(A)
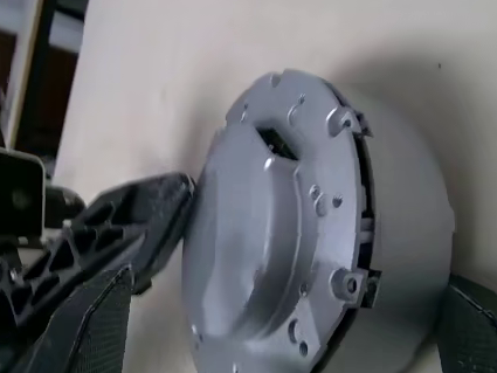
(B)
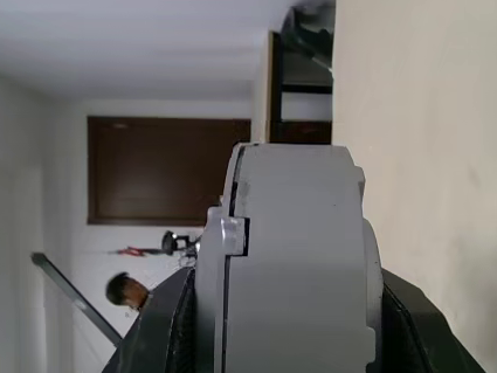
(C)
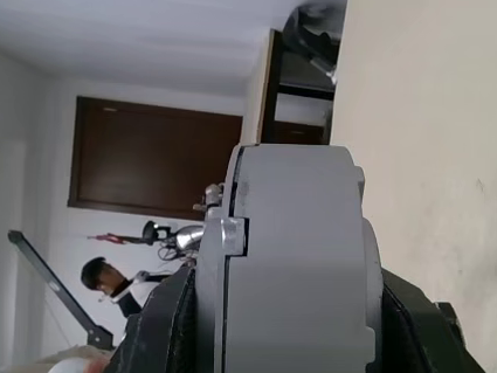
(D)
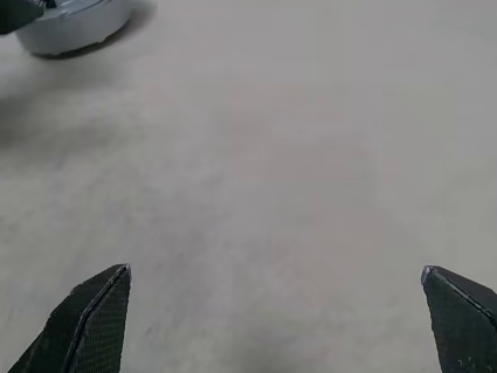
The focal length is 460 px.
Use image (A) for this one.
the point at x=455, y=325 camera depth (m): 0.08
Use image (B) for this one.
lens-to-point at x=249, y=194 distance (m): 0.09
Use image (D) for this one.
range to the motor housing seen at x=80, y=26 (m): 0.32
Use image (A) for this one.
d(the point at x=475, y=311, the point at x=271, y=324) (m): 0.04
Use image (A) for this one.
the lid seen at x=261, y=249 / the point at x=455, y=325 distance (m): 0.04
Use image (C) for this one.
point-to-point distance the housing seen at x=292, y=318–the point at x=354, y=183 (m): 0.03
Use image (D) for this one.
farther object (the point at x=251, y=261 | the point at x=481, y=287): point at x=251, y=261
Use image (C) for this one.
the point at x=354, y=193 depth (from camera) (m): 0.09
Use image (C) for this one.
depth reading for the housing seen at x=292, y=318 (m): 0.07
